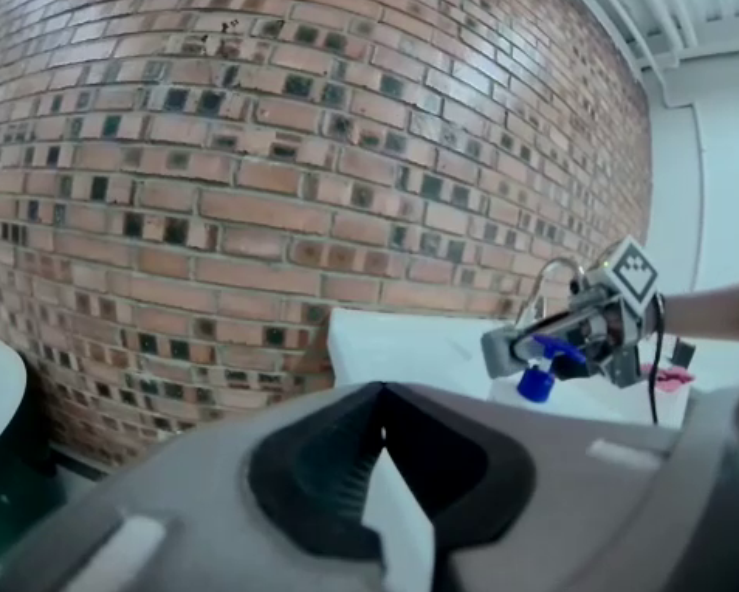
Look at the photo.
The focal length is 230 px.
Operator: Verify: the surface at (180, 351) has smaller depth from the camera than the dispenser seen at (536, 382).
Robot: No
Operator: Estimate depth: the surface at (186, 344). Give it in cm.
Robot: 40.6 cm
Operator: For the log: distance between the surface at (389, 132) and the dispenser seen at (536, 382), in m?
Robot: 0.459 m
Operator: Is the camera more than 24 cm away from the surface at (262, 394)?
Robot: Yes
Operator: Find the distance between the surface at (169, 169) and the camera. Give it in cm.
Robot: 29.8 cm
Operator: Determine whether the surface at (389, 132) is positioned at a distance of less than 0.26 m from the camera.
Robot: No
